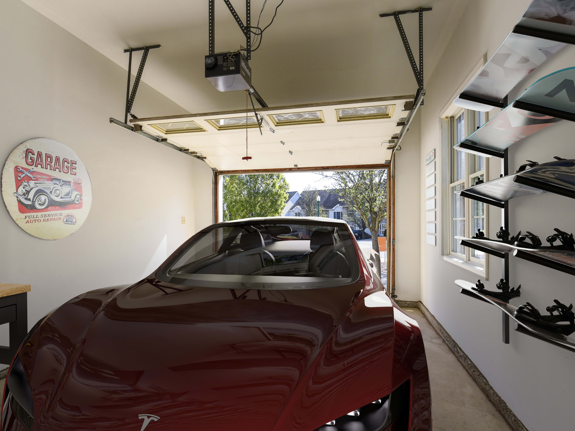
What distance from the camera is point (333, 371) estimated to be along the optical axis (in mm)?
916

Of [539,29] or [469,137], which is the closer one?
[539,29]

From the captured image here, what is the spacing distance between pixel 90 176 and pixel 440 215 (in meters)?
4.16

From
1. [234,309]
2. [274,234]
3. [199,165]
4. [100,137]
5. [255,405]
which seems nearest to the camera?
[255,405]

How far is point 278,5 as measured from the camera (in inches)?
128

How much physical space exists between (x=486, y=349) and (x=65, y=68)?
4.71m

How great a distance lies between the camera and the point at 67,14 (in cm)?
324

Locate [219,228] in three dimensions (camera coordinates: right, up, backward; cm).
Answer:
(-41, -8, -200)

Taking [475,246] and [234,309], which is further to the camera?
[475,246]

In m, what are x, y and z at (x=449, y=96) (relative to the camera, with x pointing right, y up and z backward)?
(1.71, 1.26, -3.68)

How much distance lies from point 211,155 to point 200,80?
1290 mm

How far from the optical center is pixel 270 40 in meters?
3.83

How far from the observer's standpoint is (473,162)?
3235 millimetres

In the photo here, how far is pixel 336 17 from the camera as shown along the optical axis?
347 cm

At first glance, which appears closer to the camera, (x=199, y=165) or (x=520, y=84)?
(x=520, y=84)

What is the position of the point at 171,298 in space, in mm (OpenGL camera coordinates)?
(-484, -347, -1353)

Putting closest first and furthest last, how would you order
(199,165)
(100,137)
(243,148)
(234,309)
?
(234,309) → (100,137) → (243,148) → (199,165)

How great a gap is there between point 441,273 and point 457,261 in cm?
74

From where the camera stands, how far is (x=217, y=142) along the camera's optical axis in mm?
4888

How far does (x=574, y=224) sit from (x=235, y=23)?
11.0 feet

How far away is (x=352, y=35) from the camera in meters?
3.81

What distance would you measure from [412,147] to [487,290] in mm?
4300

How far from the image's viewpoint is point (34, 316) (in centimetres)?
299
